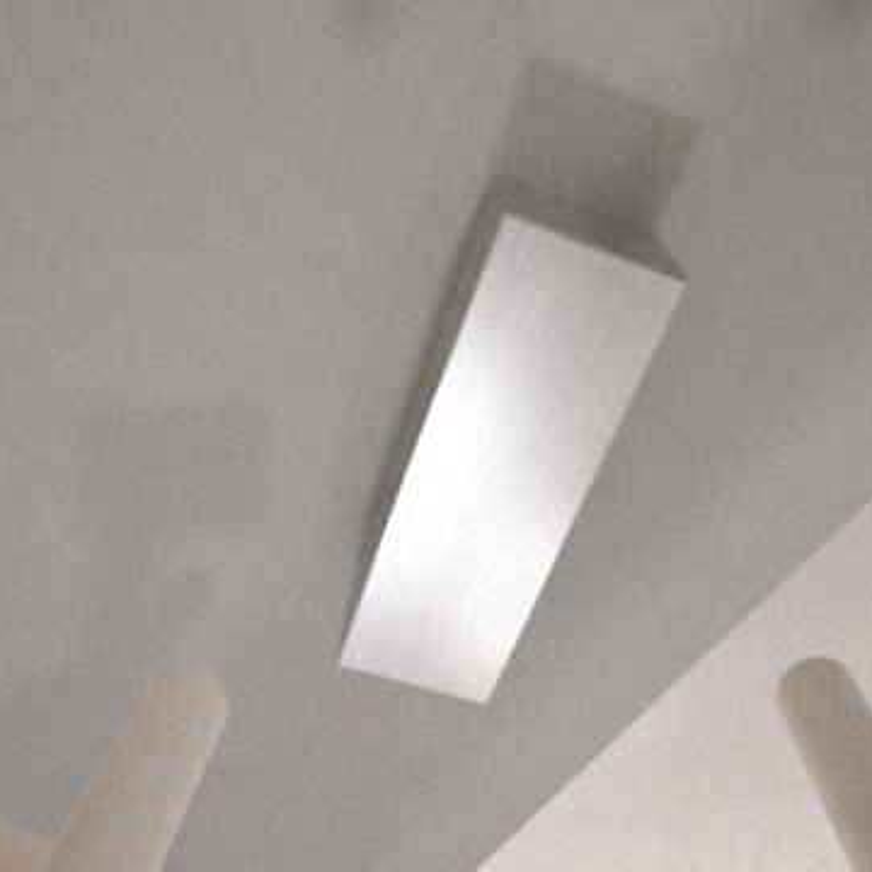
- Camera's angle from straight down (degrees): 26
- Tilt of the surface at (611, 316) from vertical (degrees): 90
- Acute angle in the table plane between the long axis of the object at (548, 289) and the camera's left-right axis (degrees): 71
